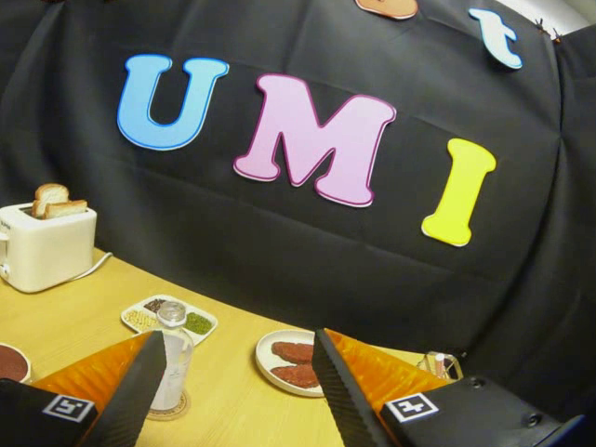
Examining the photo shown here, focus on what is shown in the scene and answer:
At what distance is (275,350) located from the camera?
0.526m

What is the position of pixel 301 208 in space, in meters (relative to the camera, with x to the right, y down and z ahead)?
(0.009, -0.040, 0.716)

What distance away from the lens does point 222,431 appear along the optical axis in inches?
11.84

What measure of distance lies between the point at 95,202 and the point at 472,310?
1.149m

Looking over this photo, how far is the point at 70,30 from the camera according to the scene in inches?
25.21

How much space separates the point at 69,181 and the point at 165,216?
0.373 meters

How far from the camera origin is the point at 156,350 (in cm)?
12.4

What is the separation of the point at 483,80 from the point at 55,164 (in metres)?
1.333

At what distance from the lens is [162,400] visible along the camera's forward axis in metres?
0.282

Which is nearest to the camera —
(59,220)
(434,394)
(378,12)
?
(434,394)

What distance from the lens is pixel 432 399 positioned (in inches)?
2.90

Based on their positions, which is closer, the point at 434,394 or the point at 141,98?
the point at 434,394

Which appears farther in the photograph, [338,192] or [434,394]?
[338,192]

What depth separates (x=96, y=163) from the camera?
71.6 cm

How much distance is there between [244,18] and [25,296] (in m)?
0.938

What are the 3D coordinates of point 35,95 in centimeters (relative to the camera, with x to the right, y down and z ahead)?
(-90.9, -52.8, 68.4)

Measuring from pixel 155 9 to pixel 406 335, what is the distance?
133.1 centimetres

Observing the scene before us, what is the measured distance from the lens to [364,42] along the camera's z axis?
648 mm

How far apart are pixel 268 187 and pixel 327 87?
0.317 metres

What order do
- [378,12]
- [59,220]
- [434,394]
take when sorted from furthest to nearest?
[378,12] → [59,220] → [434,394]

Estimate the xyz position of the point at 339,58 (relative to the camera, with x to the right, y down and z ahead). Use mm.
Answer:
(124, -470, 657)

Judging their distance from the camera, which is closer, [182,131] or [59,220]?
[59,220]

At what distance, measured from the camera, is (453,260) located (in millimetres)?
721
